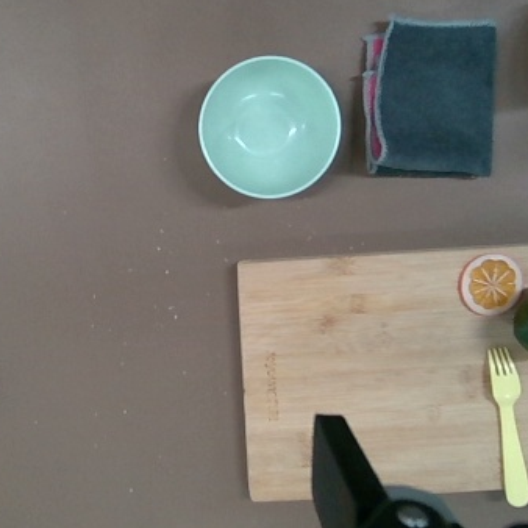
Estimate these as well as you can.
Question: Give the two-axis move, ignoring depth, that centers the gripper on the green bowl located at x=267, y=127. (Unit: cm) Digits only. Use signs: + is right and down.
Answer: (+9.4, -8.8)

Question: How deep is the green bowl relative to the fingertips, in the gripper's pointing direction? (Unit: cm) Digits only.
Answer: 40.1

